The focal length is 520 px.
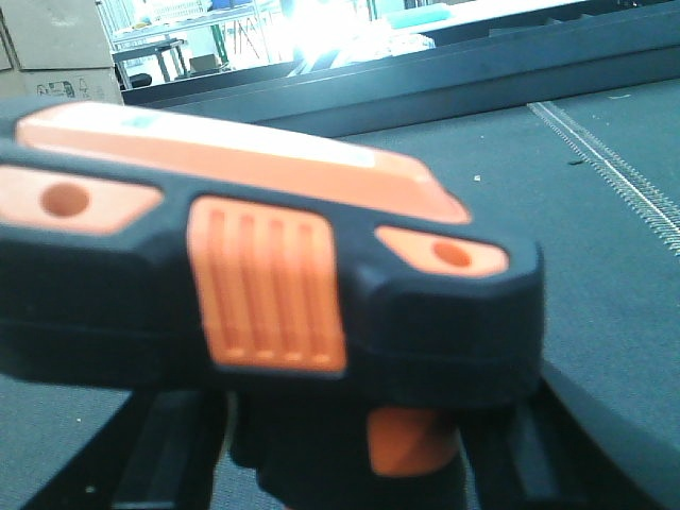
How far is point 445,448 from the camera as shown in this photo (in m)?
0.094

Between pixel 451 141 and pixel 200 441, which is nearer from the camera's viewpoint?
pixel 200 441

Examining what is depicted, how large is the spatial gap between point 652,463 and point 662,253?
0.324 m

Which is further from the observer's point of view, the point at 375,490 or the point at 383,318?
the point at 375,490

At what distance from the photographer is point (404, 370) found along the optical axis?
0.227 ft

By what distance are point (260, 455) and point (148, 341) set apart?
0.132ft

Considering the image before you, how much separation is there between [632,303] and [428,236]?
0.282 m

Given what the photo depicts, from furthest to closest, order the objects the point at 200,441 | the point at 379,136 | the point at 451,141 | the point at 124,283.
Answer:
1. the point at 379,136
2. the point at 451,141
3. the point at 200,441
4. the point at 124,283

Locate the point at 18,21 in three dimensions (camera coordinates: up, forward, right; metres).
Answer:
(0.322, 0.787, -0.474)

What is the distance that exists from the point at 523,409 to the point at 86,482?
0.221 ft

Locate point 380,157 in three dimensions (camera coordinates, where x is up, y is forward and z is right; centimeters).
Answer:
(1.3, 8.7, 0.7)

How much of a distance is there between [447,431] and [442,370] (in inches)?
1.18

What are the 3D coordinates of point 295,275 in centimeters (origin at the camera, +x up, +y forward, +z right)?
(-0.5, 6.6, -0.5)

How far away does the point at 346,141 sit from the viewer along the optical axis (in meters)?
0.712

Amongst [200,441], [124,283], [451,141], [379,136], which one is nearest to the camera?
[124,283]

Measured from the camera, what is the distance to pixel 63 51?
0.893 metres

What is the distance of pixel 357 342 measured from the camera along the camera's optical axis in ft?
0.225

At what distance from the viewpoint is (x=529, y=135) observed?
0.579 m

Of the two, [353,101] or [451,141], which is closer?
[451,141]

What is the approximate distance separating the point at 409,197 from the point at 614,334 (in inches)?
10.06

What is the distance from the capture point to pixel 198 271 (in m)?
0.064

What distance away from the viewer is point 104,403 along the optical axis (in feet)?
1.037

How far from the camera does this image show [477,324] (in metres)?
0.067
